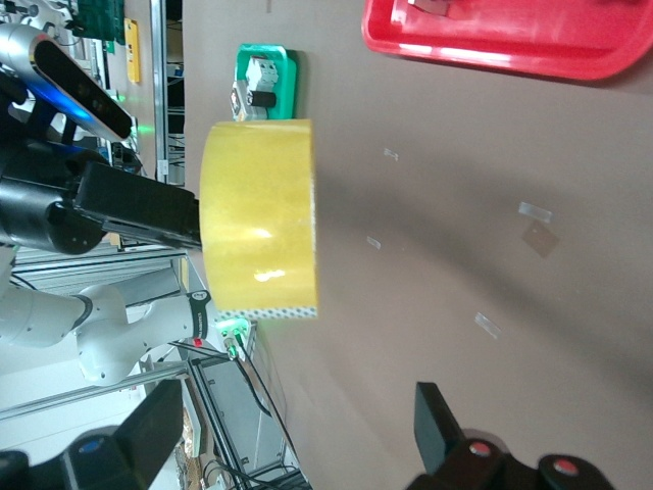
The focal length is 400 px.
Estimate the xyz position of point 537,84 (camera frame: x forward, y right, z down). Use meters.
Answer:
(0.348, 0.185, -0.144)

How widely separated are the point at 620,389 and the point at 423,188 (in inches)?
10.79

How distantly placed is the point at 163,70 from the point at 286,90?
1.507 metres

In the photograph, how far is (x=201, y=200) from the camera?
19.4 centimetres

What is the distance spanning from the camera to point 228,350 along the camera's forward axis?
103.9 cm

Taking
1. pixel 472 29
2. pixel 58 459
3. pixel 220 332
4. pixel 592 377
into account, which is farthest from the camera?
pixel 220 332

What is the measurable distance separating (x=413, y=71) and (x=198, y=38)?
0.999 meters

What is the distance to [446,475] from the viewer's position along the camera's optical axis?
0.304ft

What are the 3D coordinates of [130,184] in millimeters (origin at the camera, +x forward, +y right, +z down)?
(251, -127, -40)

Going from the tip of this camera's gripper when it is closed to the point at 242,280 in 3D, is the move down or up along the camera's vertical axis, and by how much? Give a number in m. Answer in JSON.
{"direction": "up", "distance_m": 0.043}

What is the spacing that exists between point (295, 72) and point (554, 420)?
645 mm

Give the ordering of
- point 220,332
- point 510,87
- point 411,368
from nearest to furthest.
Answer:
point 510,87 → point 411,368 → point 220,332

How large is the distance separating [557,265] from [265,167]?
28.8 centimetres

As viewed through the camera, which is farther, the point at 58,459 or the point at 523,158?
the point at 523,158

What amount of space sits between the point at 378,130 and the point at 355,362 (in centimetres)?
36.6

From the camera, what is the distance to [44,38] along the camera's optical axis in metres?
0.238

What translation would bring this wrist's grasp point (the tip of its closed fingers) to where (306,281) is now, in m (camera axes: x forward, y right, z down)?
(0.032, 0.000, -0.043)

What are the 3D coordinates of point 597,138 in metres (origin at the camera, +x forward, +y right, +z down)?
(0.312, 0.214, -0.087)

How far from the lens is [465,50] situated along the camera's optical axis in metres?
0.387

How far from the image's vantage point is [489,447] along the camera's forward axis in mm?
103

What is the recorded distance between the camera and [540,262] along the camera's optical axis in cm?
36.3

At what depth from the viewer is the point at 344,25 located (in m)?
0.579

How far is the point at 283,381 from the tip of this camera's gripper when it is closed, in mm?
800

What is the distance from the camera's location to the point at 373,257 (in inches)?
22.68

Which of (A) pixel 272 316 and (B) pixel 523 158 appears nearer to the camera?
(A) pixel 272 316

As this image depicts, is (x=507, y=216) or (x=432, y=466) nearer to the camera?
(x=432, y=466)

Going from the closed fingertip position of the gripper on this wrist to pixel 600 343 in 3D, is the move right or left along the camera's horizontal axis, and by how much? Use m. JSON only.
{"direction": "right", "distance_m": 0.237}
